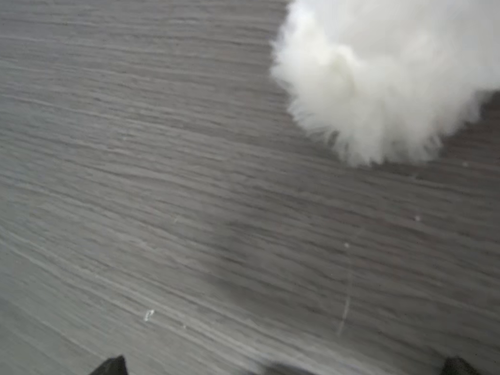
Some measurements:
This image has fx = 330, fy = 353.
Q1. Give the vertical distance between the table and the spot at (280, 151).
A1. About 0 millimetres.

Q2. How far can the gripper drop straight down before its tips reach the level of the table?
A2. About 19 millimetres.

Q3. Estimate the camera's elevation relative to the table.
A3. About 111 millimetres.

